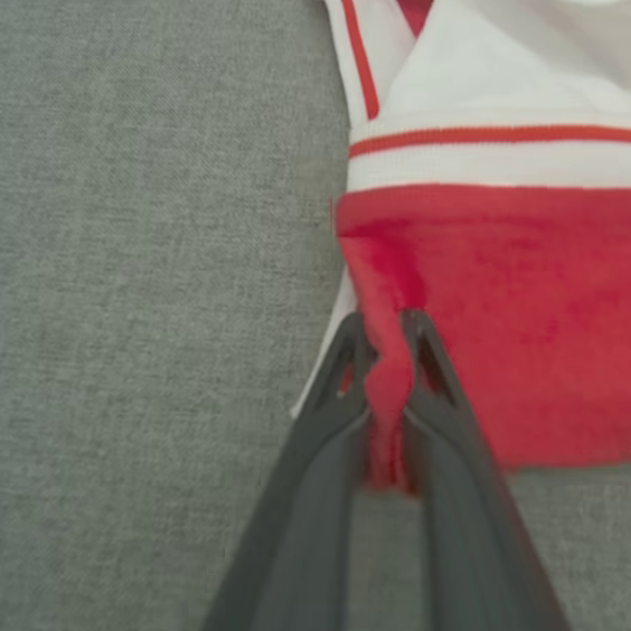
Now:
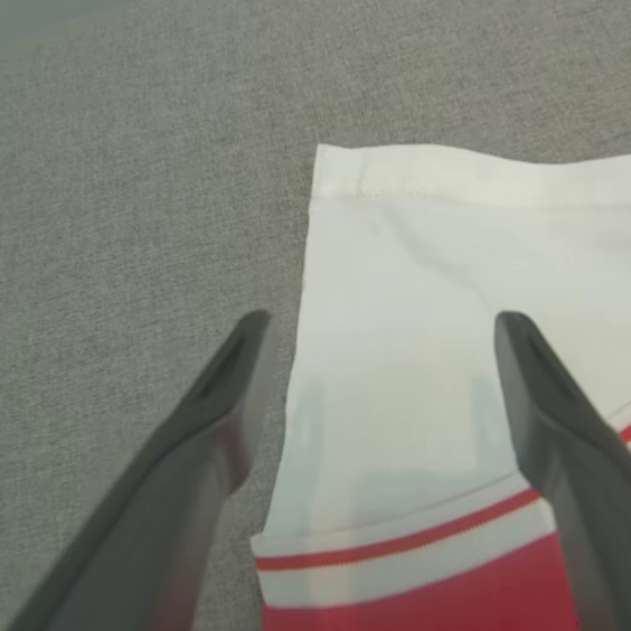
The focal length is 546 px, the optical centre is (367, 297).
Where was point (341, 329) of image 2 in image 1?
out of view
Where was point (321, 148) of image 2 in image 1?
out of view
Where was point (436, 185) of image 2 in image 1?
out of view
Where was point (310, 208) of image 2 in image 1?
out of view
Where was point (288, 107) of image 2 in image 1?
out of view
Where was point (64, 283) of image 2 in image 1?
out of view
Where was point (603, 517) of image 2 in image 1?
on the gripper
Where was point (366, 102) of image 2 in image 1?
out of view
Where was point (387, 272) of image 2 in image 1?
out of view
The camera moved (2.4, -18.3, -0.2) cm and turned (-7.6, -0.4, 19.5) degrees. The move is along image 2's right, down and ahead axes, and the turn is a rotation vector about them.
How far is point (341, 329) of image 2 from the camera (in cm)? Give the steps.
Same point in image 1: out of view, so can't triangulate
Estimated depth ≈ 16.3 cm
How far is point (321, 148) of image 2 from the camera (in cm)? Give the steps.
Same point in image 1: out of view, so can't triangulate
Estimated depth ≈ 18.3 cm
